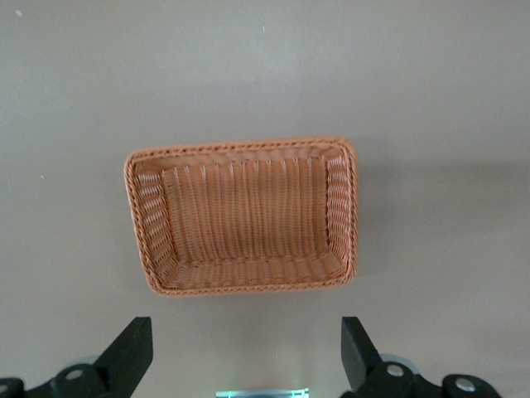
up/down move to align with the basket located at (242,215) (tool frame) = 6 millimetres up
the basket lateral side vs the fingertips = left
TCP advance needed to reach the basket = 383 millimetres
